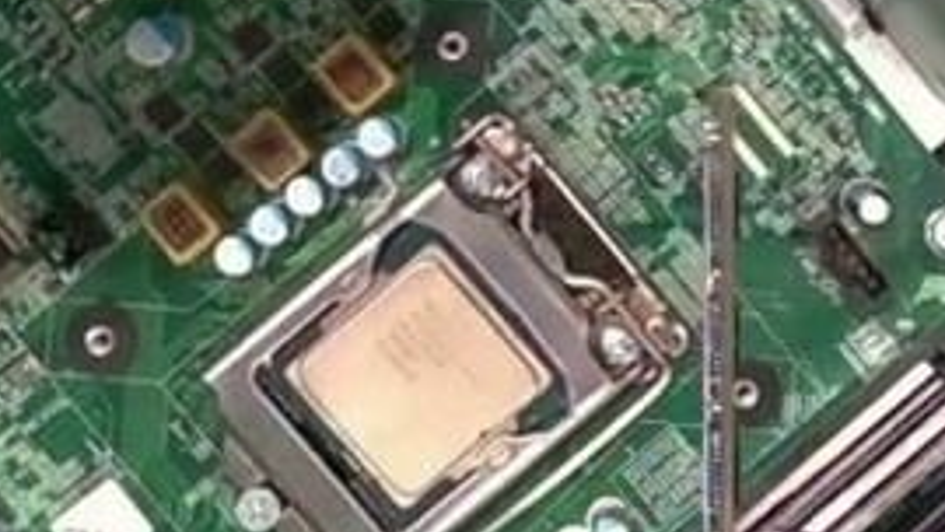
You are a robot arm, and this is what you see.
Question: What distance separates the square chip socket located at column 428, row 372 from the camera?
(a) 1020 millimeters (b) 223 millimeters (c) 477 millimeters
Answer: b

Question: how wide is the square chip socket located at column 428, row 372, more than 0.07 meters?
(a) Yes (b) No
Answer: b

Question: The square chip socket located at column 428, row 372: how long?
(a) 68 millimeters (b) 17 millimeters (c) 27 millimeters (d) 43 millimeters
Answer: a

